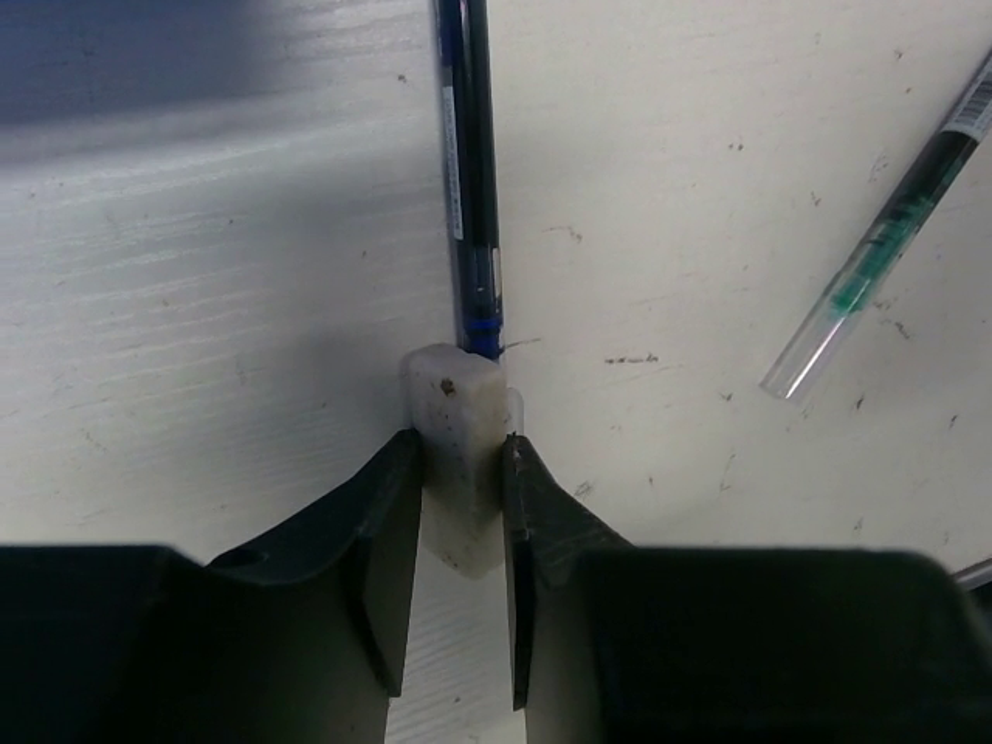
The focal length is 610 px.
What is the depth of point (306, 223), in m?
0.12
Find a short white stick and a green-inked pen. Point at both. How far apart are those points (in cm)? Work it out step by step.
Short white stick: pixel (453, 396), depth ≈ 13.0 cm
Green-inked pen: pixel (876, 256), depth ≈ 16.8 cm
Offset across the image ≈ 12.2 cm
Depth offset = 16.8 - 13.0 = 3.8 cm
Distance = √(offset across the image² + depth offset²) = √(12.2² + 3.8²) = 12.8 cm
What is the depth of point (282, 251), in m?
0.12
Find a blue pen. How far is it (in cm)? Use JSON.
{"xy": [468, 172], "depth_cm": 12.6}
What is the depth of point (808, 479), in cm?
20.5
